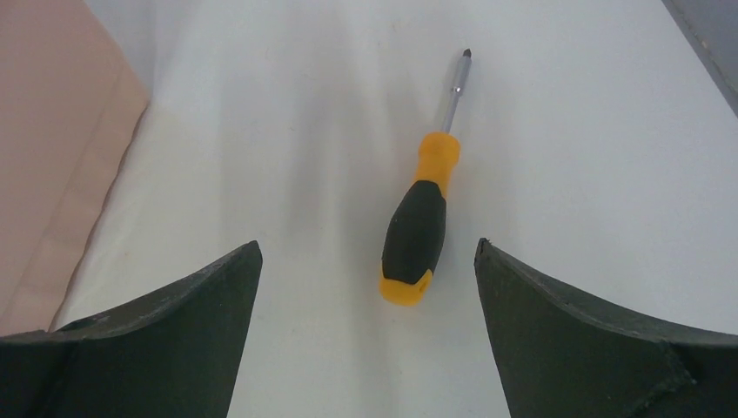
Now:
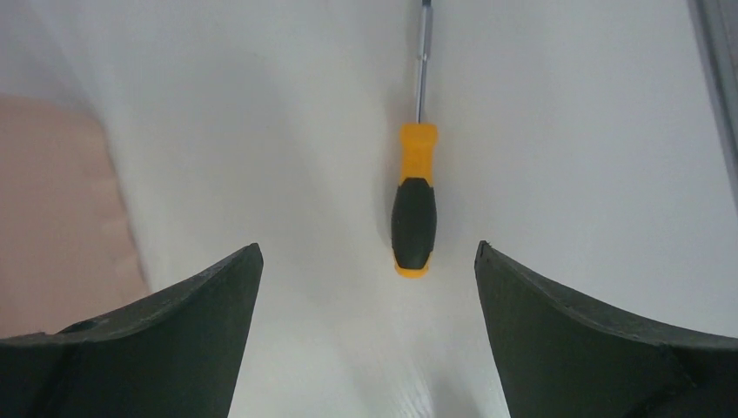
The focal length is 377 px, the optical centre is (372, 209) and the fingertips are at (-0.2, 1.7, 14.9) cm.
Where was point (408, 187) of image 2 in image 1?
[416, 191]
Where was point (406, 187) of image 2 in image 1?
[415, 191]
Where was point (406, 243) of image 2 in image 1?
[401, 254]
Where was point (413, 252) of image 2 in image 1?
[408, 263]
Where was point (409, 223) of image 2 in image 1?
[410, 230]
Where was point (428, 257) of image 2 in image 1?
[425, 274]
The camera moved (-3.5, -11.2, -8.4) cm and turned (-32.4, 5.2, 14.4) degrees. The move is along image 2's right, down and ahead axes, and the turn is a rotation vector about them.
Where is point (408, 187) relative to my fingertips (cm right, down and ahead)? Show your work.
In image 1: (416, 191)
Lens distortion: small
Corrected for the turn = (416, 191) rotated by (32.4, -5.2, -14.4) degrees = (348, -62)
Parallax in y = -62 - 187 = -249 px
Pixels from centre = -62 - 209 = -271 px
Depth = (focal length × move down - pixels from centre × move ahead) / parallax = (377 × (-11.2) - (-271) × (-8.4)) / (-249) = (-4222.4 - 2276.4) / (-249) = -6498.8 / (-249) = 26.1 cm
Right of the camera = (x - centre x) × depth / focal length = (408 - 372) × 26.1 / 377 = 2.5 cm
Down from the camera = (y - centre y) × depth / focal length = (187 - 209) × 26.1 / 377 = -1.5 cm
Offset = (right, down, depth) - fingertips = (2.5, -1.5, 26.1) - (-0.2, 1.7, 14.9) = (2.7, -3.2, 11.2) cm
Between the fingers? no
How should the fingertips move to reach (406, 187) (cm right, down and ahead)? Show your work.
In image 1: (415, 191)
Lens distortion: small
Corrected for the turn = (415, 191) rotated by (32.4, -5.2, -14.4) degrees = (347, -62)
Parallax in y = -62 - 187 = -249 px
Pixels from centre = -62 - 209 = -271 px
Depth = (focal length × move down - pixels from centre × move ahead) / parallax = (377 × (-11.2) - (-271) × (-8.4)) / (-249) = (-4222.4 - 2276.4) / (-249) = -6498.8 / (-249) = 26.1 cm
Right of the camera = (x - centre x) × depth / focal length = (406 - 372) × 26.1 / 377 = 2.4 cm
Down from the camera = (y - centre y) × depth / focal length = (187 - 209) × 26.1 / 377 = -1.5 cm
Offset = (right, down, depth) - fingertips = (2.4, -1.5, 26.1) - (-0.2, 1.7, 14.9) = (2.6, -3.2, 11.2) cm
Between the fingers? no
